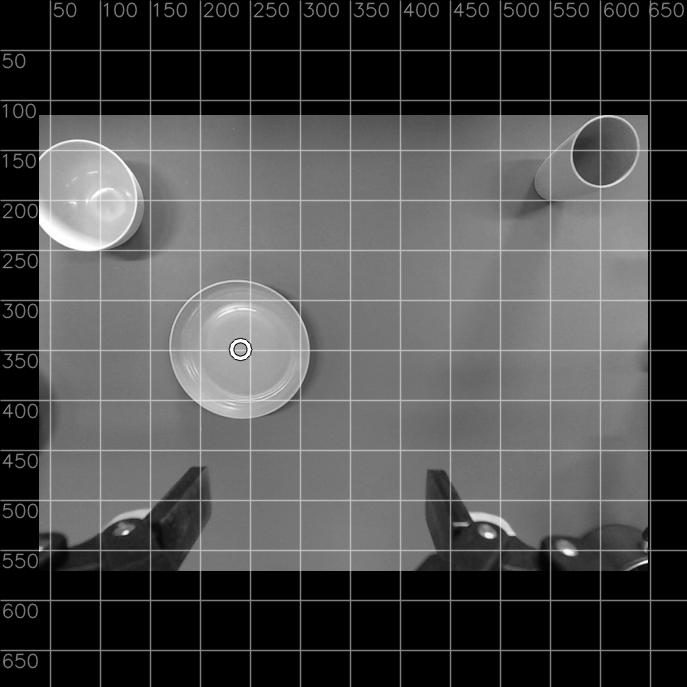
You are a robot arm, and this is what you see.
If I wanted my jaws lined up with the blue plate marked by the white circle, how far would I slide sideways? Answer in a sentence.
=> Measured left/right from the fingertips, the blue plate marked by the white circle sits 13.9 cm to the left.
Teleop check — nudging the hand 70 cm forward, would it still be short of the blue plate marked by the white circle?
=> no
